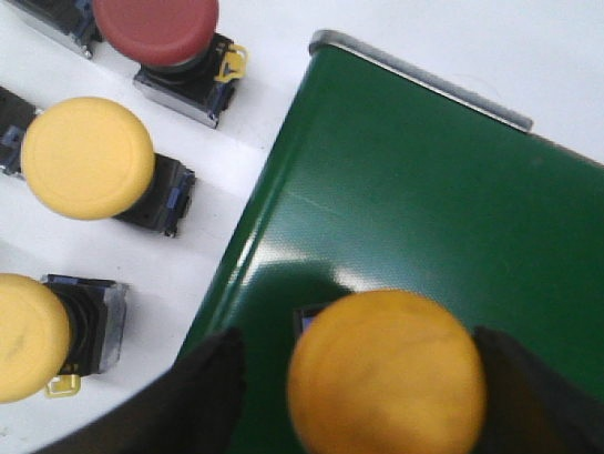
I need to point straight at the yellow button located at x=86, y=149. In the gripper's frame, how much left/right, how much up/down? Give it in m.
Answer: It's 0.081 m left and 0.040 m up.
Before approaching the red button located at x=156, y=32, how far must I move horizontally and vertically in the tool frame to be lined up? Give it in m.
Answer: Move 0.061 m left and 0.073 m up.
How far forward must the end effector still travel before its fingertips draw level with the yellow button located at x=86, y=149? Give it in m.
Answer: Still 0.072 m.
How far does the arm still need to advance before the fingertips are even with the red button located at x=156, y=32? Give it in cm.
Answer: 9.0 cm more.
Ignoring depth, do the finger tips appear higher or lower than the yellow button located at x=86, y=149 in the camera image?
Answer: The finger tips are lower in the camera image.
